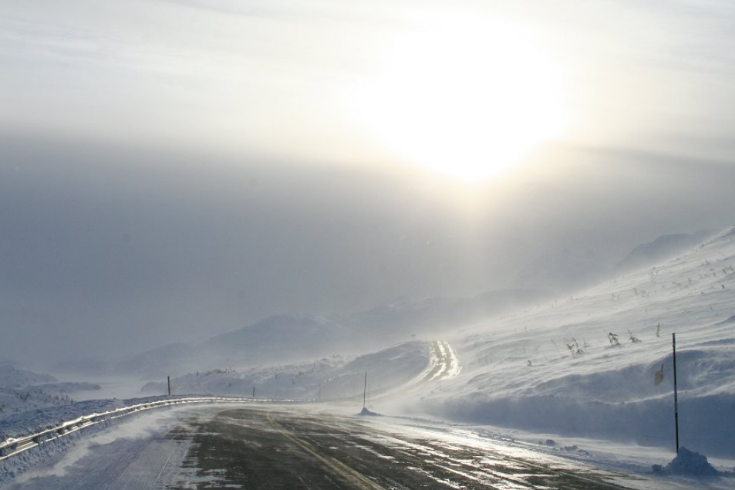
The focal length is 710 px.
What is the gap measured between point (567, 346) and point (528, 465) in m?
33.7

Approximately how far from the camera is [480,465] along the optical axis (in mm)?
16715

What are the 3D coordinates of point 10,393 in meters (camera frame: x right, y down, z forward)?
(-24.83, 10.35, 49.41)

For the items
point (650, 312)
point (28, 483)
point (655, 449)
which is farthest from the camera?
point (650, 312)

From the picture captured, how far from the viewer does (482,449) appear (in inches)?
821

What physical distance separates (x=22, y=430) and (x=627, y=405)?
789 inches

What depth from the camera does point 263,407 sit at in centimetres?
4657

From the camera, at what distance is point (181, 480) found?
43.0ft

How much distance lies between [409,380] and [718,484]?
58836 millimetres

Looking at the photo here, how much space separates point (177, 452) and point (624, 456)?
1244 centimetres

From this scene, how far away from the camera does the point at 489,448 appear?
2126cm

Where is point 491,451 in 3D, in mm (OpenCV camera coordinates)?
(3584, 5946, 20560)

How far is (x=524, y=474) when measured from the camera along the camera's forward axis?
1564cm

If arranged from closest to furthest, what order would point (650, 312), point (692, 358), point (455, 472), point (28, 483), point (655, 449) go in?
point (28, 483) < point (455, 472) < point (655, 449) < point (692, 358) < point (650, 312)

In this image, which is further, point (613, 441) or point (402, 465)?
point (613, 441)

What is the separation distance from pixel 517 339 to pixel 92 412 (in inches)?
1895

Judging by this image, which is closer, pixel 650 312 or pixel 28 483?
pixel 28 483

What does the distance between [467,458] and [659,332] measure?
1108 inches

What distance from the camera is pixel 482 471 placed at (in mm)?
15754

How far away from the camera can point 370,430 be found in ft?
89.5

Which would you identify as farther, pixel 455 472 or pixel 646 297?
pixel 646 297

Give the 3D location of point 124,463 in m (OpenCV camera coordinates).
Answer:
(-5.26, 4.73, 15.39)

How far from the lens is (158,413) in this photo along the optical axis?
108 ft
